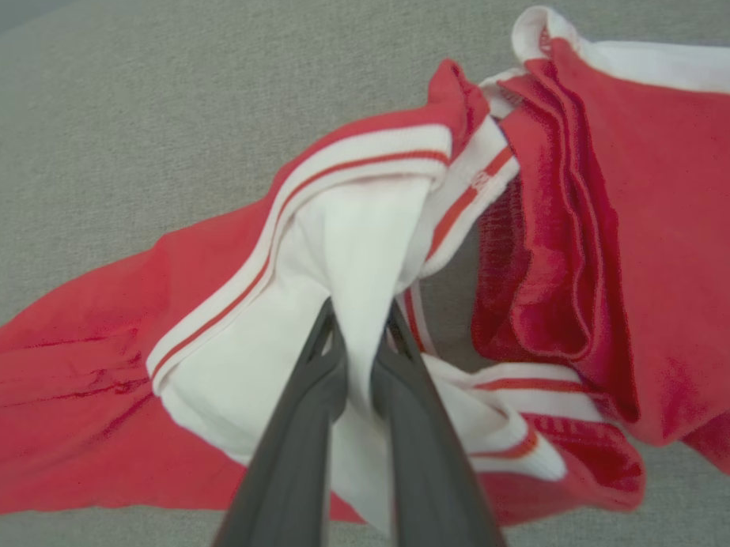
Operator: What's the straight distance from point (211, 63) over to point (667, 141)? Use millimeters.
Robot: 247 millimeters
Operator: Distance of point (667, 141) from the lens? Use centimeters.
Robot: 15.3 centimeters
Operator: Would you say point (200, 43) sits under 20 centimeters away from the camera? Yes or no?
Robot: no
